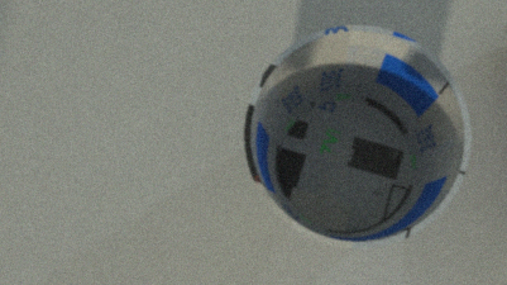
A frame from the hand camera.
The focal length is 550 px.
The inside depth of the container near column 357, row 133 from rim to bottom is 68 millimeters.
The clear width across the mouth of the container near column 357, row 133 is 59 millimeters.
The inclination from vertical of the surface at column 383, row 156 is 90°.
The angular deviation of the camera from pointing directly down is 12°.
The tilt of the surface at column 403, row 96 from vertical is 3°.
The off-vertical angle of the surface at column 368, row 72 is 3°.
